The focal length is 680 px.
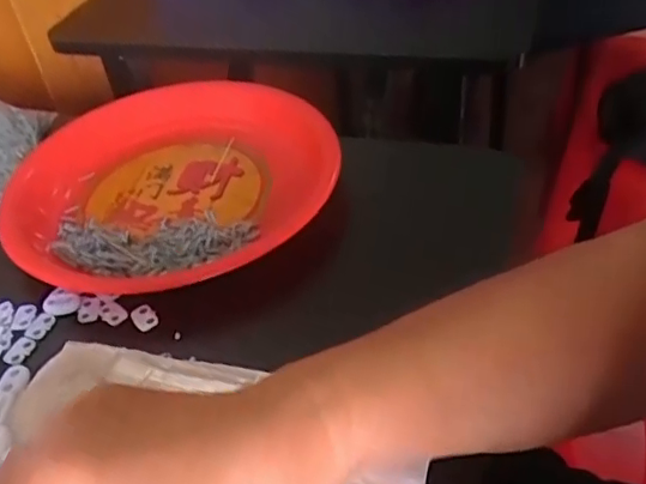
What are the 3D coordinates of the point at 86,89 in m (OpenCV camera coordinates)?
(-0.264, -0.171, 0.751)

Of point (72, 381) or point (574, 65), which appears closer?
point (72, 381)

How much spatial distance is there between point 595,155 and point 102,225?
125.4 cm

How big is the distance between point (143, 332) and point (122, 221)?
10.5 cm

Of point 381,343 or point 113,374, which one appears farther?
point 113,374

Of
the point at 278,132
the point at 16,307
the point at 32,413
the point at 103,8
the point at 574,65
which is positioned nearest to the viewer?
the point at 32,413

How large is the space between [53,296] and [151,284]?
0.229 feet

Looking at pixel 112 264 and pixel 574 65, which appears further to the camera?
pixel 574 65

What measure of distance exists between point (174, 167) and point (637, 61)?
1.137m

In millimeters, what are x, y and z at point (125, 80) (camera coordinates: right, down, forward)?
(-208, -169, 708)

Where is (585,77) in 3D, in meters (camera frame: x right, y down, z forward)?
(0.498, -0.313, 1.297)

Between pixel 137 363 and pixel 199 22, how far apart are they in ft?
2.064

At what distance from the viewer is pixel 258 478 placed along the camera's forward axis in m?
0.223

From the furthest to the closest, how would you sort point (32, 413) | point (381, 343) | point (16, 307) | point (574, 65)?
point (574, 65) > point (16, 307) > point (32, 413) > point (381, 343)

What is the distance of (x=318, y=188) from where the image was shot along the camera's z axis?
43.0cm

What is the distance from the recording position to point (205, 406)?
0.251m

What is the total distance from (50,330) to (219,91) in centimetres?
24.9

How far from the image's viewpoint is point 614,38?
4.099 ft

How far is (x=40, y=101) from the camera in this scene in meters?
0.736

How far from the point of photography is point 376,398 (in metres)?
0.250

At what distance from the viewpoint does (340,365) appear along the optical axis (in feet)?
0.851

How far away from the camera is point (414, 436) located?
260mm

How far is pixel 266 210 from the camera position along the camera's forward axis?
0.462 meters
